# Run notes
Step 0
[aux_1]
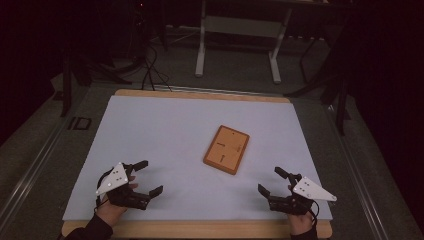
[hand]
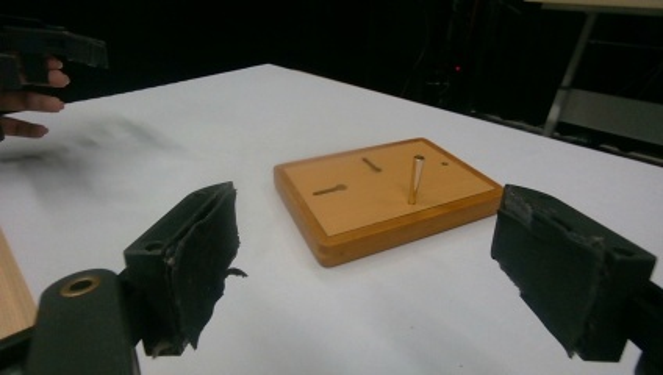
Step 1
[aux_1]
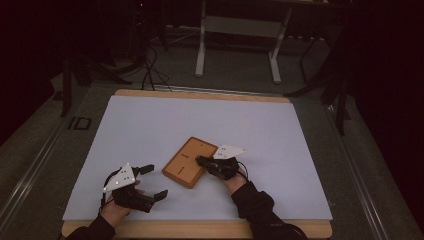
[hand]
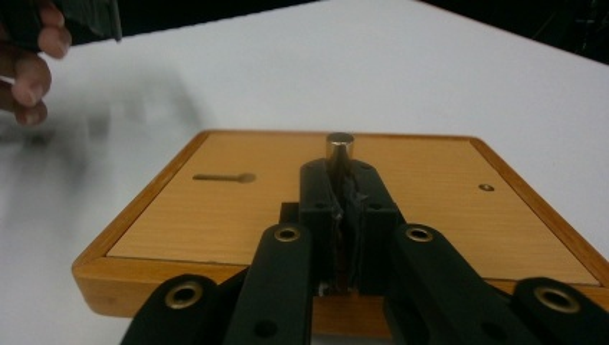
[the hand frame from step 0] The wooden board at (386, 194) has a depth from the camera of 27.7 cm.
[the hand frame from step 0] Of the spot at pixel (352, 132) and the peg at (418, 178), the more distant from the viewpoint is the spot at pixel (352, 132).
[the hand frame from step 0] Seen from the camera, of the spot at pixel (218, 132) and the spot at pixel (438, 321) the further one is the spot at pixel (218, 132).
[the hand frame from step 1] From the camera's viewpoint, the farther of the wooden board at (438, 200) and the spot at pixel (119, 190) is the spot at pixel (119, 190).
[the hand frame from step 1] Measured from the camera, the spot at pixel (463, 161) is 16.0 cm away.
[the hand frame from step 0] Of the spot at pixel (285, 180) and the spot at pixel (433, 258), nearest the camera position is the spot at pixel (433, 258).
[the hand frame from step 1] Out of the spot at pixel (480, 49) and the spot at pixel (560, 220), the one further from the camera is the spot at pixel (480, 49).
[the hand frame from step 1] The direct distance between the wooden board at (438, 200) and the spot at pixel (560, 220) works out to 3.7 cm.
